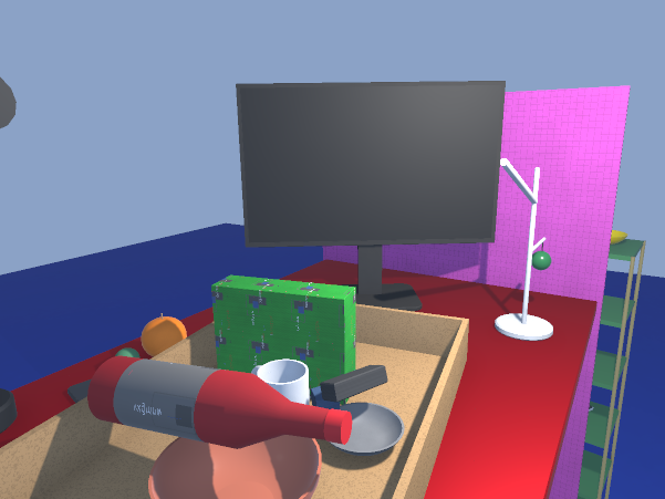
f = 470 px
- Let me know the depth of the bowl at pixel (371,429). [inches] Number only.
= 24.3
- Find out if the monitor at pixel (371,168) is farther than 100 inches from the camera
(yes/no)
= no
- How far is the surface at (397,218) beyond the bottle at pixel (206,404) as seen from the camera in inches? Number only.
= 23.2
- Range to the box at pixel (284,325) in inches? Number only.
= 26.9
